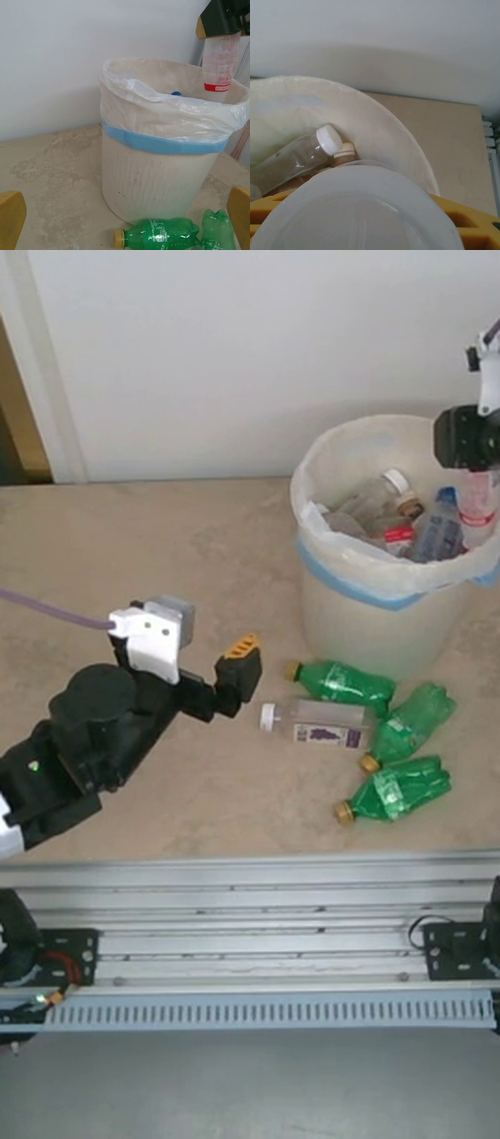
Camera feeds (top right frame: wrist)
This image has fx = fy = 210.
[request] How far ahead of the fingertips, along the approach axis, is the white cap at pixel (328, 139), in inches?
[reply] 6 inches from the fingertips.
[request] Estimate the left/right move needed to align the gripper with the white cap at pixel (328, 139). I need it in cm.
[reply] It comes to 3 centimetres left.
